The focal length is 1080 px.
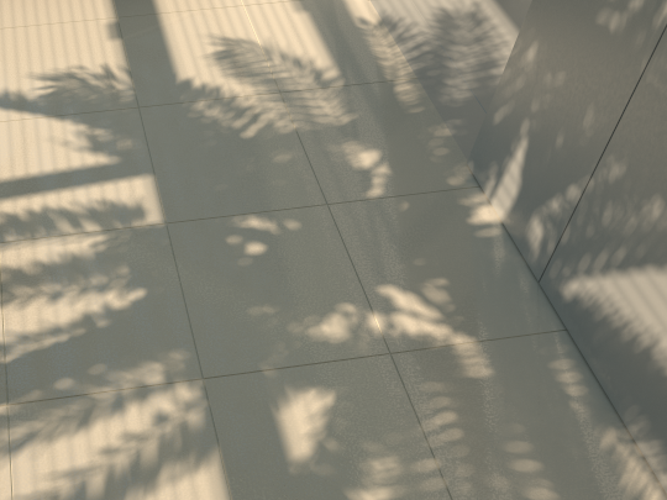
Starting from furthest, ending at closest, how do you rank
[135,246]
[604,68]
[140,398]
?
[135,246] → [604,68] → [140,398]

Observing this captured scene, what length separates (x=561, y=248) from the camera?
4.97 meters

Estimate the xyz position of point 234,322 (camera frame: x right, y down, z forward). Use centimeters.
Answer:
(-44, 32, 480)

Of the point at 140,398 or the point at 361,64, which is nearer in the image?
the point at 140,398

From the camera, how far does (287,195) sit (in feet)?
18.4

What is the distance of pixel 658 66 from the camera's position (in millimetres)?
4470

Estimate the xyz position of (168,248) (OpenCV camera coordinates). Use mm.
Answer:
(-795, -7, 5210)

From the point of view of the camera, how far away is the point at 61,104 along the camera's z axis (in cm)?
624

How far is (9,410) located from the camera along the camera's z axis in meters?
4.29

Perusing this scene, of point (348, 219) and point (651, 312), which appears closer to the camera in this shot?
point (651, 312)

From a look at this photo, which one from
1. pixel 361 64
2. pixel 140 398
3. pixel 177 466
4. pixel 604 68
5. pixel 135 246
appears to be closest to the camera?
pixel 177 466

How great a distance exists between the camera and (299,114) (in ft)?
20.5

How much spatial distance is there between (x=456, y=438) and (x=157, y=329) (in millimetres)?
1404

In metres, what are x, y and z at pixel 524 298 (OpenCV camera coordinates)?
(0.86, 0.23, 5.03)

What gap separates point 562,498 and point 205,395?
4.85 feet

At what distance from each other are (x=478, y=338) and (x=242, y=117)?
2129 millimetres

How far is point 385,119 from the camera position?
6238mm

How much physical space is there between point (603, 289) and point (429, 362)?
0.77m

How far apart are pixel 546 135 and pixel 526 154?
174 millimetres

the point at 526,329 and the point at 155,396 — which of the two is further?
the point at 526,329

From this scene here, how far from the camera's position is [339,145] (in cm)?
601

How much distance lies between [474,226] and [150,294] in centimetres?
165

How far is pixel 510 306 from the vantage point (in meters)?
4.98
